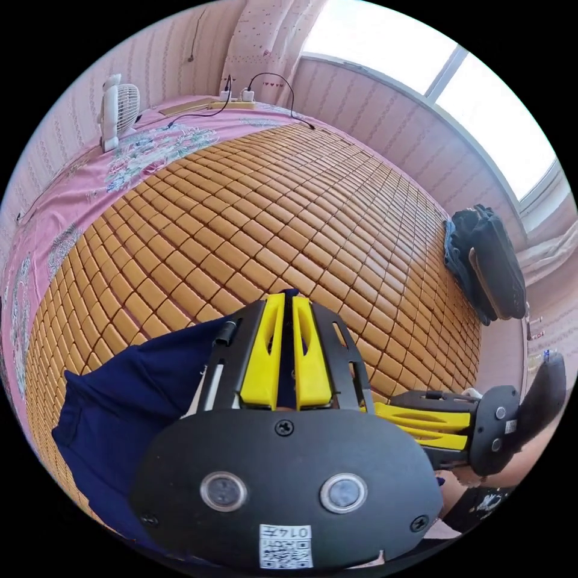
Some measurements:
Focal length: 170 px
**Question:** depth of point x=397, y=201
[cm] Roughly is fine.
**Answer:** Relative to the camera, point x=397, y=201 sits at a depth of 45 centimetres.

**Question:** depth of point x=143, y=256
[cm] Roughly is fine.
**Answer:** Relative to the camera, point x=143, y=256 sits at a depth of 21 centimetres.

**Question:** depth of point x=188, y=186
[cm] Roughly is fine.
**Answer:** Relative to the camera, point x=188, y=186 sits at a depth of 28 centimetres.

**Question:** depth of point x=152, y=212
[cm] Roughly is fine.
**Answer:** Relative to the camera, point x=152, y=212 sits at a depth of 24 centimetres.

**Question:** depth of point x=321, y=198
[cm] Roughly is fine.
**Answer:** Relative to the camera, point x=321, y=198 sits at a depth of 34 centimetres.

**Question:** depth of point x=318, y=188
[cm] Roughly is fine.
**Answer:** Relative to the camera, point x=318, y=188 sits at a depth of 36 centimetres.

